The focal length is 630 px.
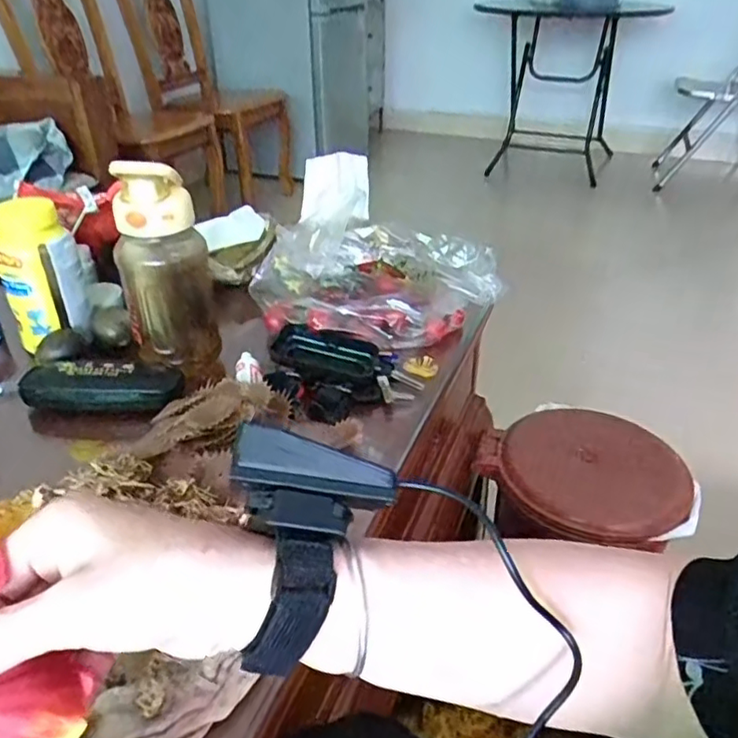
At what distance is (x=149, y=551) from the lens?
0.236 metres

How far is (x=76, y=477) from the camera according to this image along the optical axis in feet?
1.510

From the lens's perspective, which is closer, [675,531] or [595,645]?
[595,645]

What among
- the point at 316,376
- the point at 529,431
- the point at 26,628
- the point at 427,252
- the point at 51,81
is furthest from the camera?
the point at 51,81

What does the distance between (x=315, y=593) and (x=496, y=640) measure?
9.1 cm

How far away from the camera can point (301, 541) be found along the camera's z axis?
0.252 meters

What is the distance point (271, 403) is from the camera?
1.911 ft

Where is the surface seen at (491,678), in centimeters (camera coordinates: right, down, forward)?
(5.5, 14.0, 28.4)

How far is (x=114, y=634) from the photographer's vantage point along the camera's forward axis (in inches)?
9.21

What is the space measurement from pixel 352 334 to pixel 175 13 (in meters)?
2.357

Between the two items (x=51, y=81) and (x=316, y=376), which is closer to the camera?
(x=316, y=376)

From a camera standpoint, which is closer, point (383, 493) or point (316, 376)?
point (383, 493)

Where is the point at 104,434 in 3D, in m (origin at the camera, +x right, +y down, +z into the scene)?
(-0.266, 0.066, 0.633)

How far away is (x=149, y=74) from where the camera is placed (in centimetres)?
246.6

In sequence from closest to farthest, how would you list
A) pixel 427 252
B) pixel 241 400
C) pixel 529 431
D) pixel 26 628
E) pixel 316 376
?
pixel 26 628 → pixel 241 400 → pixel 316 376 → pixel 427 252 → pixel 529 431

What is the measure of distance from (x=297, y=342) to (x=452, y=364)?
22.8cm

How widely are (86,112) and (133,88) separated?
0.937m

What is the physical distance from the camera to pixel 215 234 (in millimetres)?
878

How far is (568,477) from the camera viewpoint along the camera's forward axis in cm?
84.9

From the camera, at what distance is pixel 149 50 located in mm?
2410

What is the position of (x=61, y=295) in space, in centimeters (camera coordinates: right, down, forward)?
(-33.1, -7.9, 67.9)

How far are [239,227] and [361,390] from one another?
0.366m

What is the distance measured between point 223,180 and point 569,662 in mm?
2565
